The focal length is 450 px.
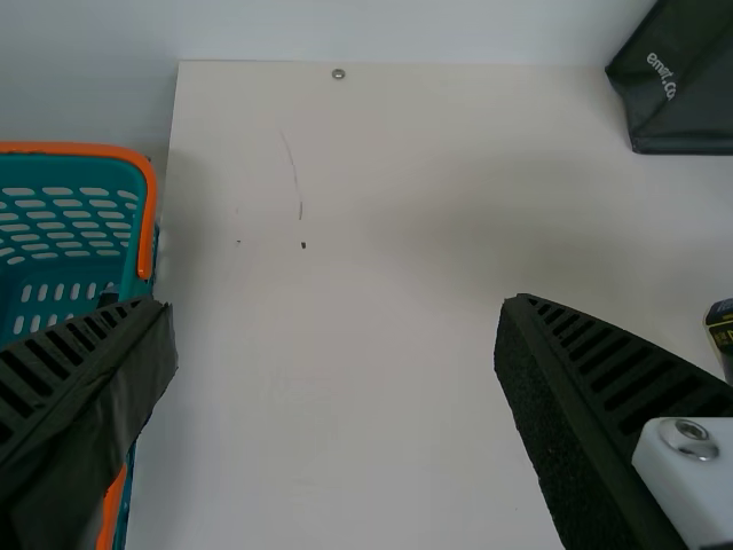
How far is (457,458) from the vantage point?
346 mm

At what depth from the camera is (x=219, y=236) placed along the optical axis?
0.41 metres

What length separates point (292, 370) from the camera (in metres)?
0.36

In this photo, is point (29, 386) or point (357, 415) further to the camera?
point (357, 415)

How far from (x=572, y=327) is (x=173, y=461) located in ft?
1.08

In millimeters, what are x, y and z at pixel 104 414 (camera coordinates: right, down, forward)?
(-47, 26, 80)

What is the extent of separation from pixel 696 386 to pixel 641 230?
0.43 metres

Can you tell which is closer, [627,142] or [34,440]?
[34,440]

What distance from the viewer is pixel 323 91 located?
18.87 inches

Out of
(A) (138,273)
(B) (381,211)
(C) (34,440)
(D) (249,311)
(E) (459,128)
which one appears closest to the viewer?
(C) (34,440)

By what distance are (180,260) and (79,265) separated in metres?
0.21

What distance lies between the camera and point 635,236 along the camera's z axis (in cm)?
43.8

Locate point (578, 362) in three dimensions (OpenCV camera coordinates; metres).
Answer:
(0.041, 0.018, 0.087)

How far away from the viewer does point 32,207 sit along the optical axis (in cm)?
43.1

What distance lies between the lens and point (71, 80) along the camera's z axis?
485mm

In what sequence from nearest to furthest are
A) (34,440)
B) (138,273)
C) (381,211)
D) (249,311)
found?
(34,440) < (138,273) < (249,311) < (381,211)

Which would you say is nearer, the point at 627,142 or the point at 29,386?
the point at 29,386

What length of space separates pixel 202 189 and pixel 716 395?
0.42 m

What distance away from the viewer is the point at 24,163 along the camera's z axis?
1.248ft

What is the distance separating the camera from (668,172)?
471 millimetres

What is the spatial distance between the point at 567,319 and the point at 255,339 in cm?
30.9

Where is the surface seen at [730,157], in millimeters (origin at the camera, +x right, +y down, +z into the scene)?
(399, -121, 486)

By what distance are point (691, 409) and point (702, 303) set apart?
432mm
